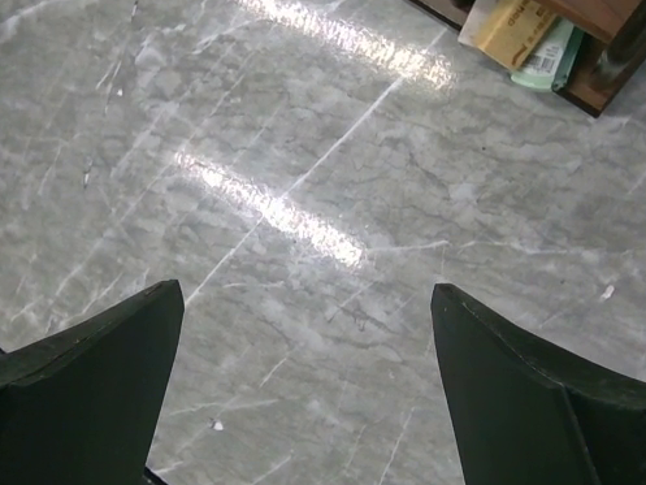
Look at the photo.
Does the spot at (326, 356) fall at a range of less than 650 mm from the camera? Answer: Yep
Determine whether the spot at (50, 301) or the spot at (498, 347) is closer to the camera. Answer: The spot at (498, 347) is in front.
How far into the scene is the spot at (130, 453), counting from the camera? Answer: About 112 mm.
